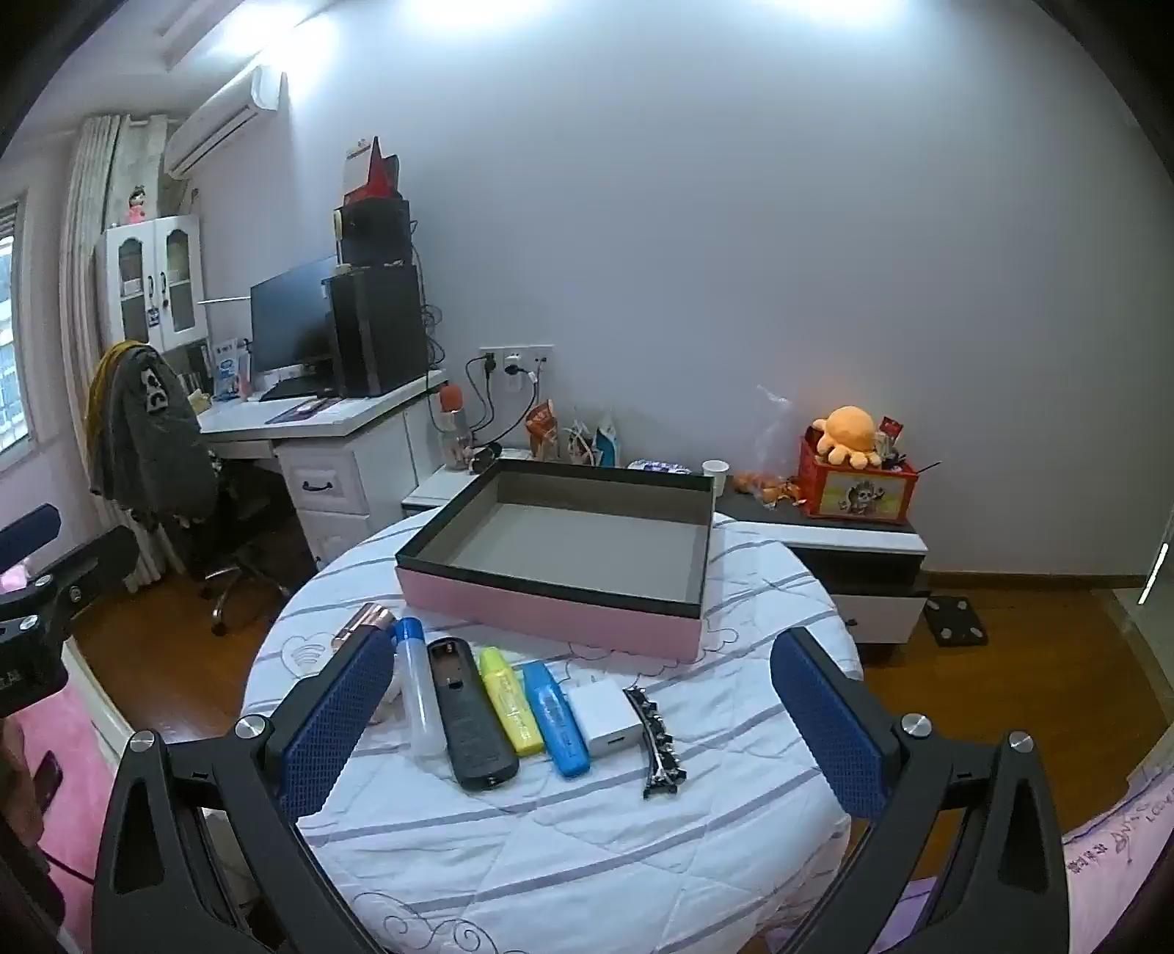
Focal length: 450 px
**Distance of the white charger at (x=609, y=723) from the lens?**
27.5 cm.

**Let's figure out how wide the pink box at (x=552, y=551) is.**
29.6 cm.

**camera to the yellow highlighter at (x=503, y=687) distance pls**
31.7 cm.

